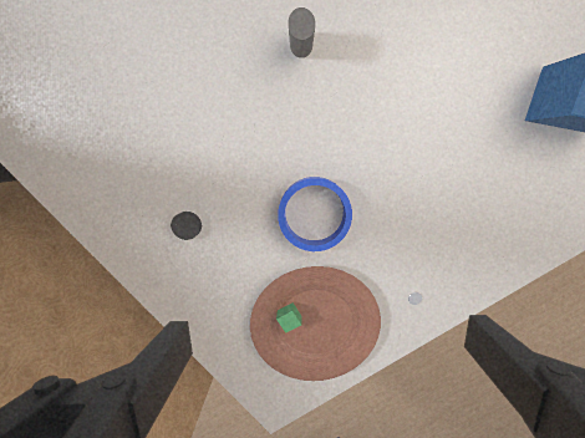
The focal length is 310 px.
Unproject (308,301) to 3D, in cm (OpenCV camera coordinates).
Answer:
(2.4, 12.0, 43.3)

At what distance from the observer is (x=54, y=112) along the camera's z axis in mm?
394

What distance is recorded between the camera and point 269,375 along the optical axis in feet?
1.52

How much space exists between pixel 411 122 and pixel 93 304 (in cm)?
70.4

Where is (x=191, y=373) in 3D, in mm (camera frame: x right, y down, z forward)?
(-253, 396, 775)

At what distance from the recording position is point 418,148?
38.9 centimetres

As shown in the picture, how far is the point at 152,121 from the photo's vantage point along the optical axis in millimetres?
393

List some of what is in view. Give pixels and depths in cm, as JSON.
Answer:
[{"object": "plate", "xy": [325, 329], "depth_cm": 44.1}, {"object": "coin", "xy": [415, 298], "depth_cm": 43.0}, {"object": "cube", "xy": [289, 317], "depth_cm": 40.8}, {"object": "cylinder", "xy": [301, 31], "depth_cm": 31.0}, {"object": "cap", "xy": [186, 225], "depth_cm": 40.6}]

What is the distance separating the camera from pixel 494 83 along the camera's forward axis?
37.1 cm

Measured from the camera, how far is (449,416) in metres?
1.50

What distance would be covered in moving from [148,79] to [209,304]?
0.940 feet

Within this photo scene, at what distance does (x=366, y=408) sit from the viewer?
4.905ft

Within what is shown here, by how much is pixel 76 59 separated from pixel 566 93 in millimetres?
529

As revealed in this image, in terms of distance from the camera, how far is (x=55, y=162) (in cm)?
40.6
